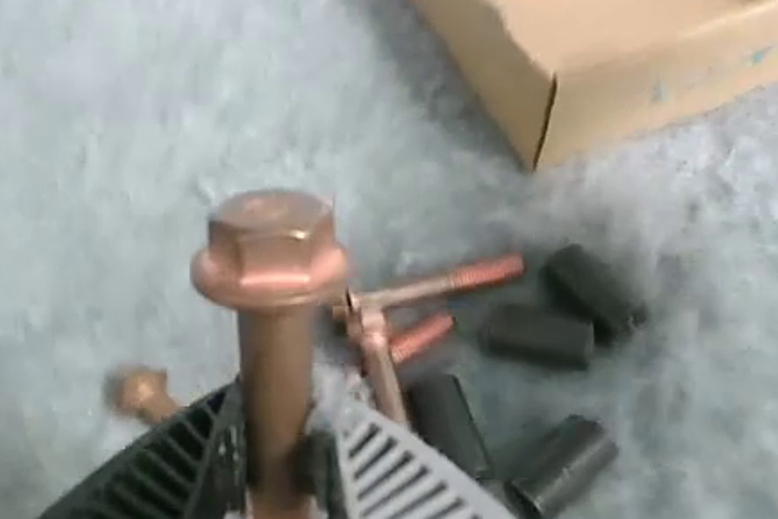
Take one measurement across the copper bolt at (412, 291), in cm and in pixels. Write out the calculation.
Real span ≈ 7.0 cm
Opposite edges: (337, 318), (516, 254)
Span in pixels = √((516 − 337)² + (318 − 254)²) = 190 px
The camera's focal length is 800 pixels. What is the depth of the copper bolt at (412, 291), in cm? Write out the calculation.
Depth = focal length × real span / span in pixels = 800 × 7.0 / 190 = 29.5 cm
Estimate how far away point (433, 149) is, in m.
0.334
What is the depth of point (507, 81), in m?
0.314
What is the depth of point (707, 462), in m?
0.252
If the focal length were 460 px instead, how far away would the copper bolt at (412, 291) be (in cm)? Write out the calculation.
Depth = focal length × real span / span in pixels = 460 × 7.0 / 190 = 16.9 cm
